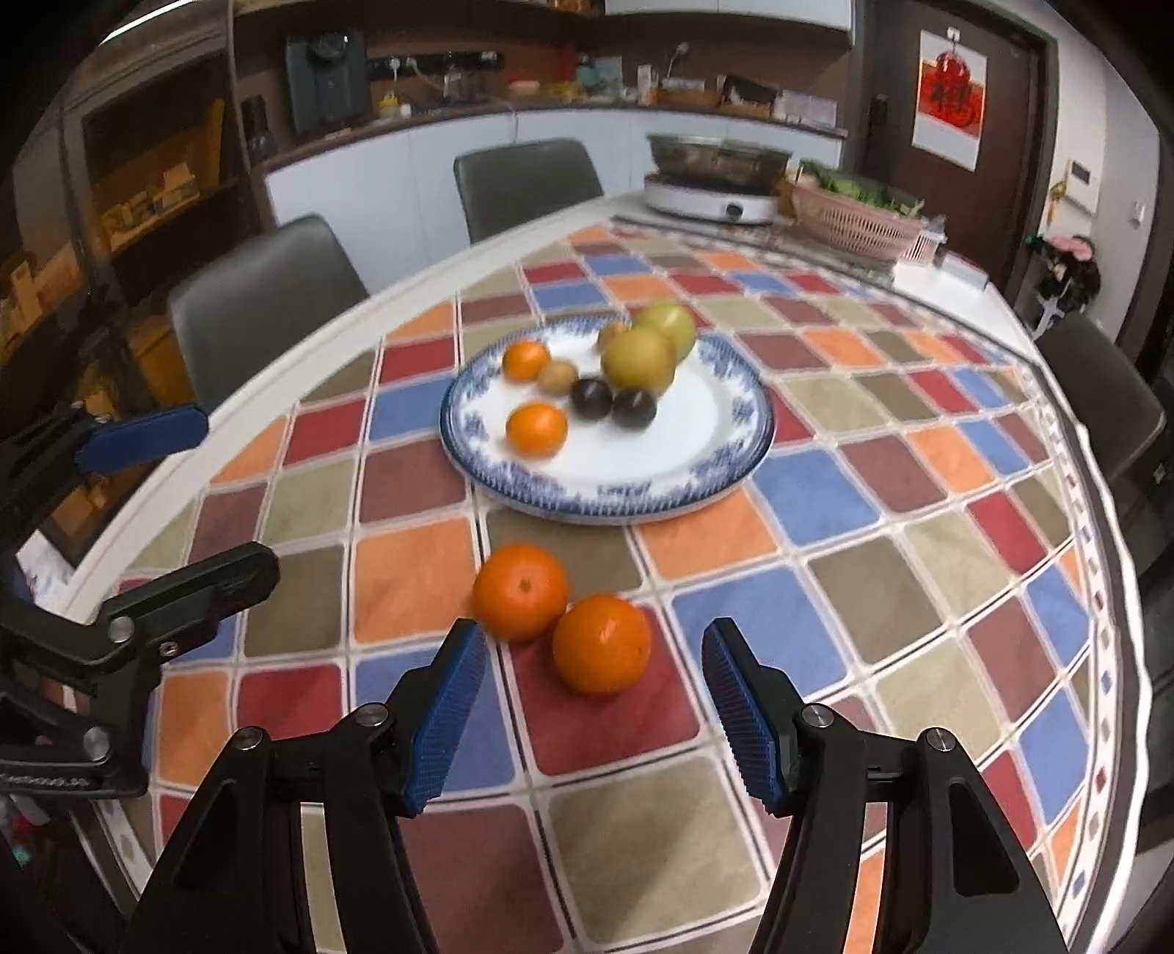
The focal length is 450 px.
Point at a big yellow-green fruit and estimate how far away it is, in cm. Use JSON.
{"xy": [637, 359], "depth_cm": 27.0}
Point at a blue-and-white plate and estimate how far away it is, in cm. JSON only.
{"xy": [711, 432], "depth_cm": 27.3}
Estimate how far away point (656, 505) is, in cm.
22.2
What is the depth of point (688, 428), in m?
0.277
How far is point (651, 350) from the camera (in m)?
0.270
